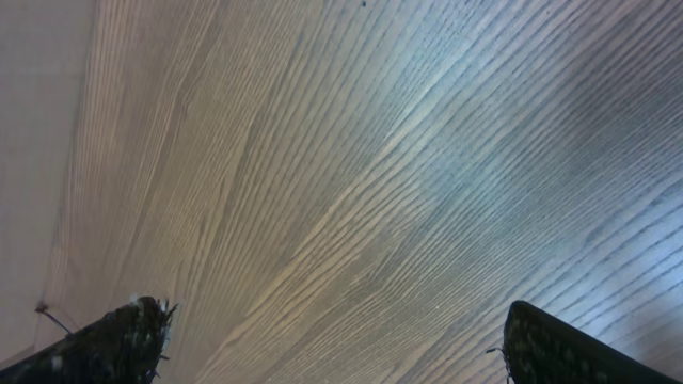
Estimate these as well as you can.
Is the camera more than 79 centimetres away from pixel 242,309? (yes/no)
no

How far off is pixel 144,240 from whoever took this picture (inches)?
20.3 inches

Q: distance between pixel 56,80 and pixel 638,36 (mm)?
600 millimetres

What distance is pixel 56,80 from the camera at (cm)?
44.4 centimetres

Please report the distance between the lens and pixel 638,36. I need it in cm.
21.4 centimetres

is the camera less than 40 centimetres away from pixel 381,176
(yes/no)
yes

